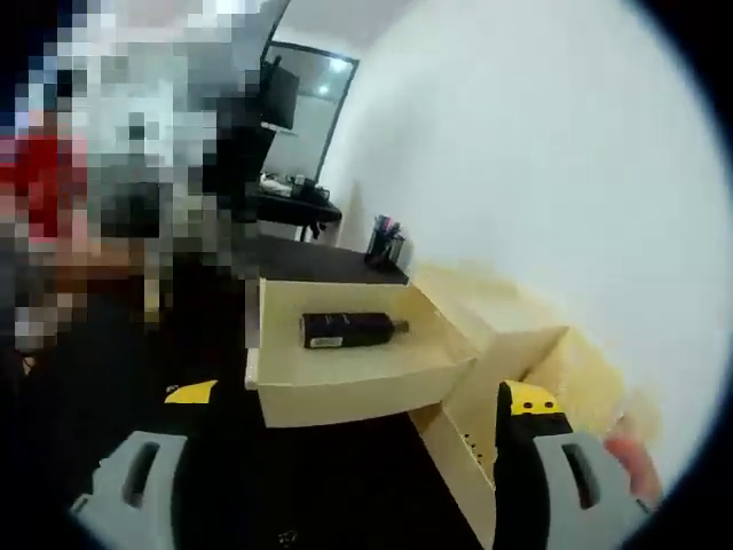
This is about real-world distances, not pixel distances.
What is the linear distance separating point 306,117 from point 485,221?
94.26 inches

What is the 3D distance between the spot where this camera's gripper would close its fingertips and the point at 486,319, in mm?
97

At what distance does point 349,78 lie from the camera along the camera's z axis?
1.939m

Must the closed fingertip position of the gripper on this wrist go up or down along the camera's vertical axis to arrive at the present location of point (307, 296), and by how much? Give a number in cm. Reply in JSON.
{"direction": "up", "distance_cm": 3.4}

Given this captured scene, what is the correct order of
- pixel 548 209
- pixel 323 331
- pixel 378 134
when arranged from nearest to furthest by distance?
pixel 323 331 < pixel 548 209 < pixel 378 134

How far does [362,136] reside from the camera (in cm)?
123.2

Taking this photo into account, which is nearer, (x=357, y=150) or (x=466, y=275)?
(x=466, y=275)

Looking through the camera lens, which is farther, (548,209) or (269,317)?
(548,209)

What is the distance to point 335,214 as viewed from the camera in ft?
4.417

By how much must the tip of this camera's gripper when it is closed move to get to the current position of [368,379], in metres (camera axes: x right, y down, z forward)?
(-0.009, 0.009, 0.011)

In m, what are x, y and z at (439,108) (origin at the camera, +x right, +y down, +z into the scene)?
(0.225, -0.503, 0.579)

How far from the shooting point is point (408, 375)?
0.150m

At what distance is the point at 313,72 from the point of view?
72.37 inches

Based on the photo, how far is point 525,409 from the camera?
0.228ft

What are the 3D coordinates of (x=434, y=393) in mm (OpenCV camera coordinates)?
(57, 97, 176)

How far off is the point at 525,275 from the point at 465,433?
0.832ft

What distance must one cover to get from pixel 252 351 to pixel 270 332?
87mm

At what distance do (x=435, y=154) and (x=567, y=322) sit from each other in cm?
53.4

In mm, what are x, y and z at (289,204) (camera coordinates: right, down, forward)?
(-414, -387, 1247)

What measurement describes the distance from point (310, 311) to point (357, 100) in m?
1.892

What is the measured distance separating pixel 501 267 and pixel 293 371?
0.366m

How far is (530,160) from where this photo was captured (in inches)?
12.40

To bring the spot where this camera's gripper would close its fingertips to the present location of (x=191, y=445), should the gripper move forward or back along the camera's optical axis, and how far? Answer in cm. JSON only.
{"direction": "back", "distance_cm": 7.8}

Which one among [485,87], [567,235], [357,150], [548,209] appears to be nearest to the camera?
[567,235]

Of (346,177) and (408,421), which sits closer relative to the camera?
(408,421)

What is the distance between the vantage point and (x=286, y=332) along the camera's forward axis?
232 mm

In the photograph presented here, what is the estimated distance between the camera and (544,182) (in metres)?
0.292
